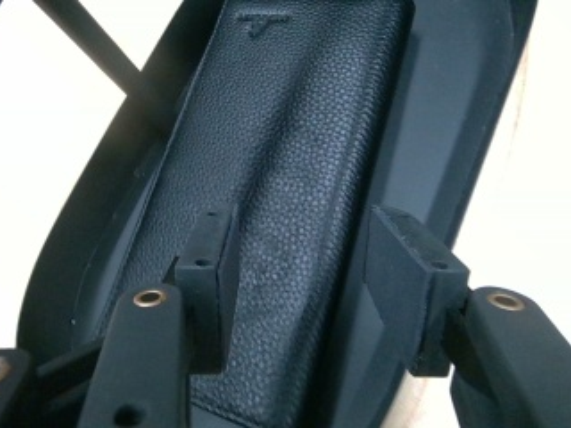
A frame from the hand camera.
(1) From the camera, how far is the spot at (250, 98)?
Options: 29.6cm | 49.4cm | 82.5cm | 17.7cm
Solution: 17.7cm
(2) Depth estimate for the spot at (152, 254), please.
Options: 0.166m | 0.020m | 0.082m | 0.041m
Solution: 0.166m
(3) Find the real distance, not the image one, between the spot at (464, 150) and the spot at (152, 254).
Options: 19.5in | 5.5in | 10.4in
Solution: 5.5in
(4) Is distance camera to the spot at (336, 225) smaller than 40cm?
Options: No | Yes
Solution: Yes
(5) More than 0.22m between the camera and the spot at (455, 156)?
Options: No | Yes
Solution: No
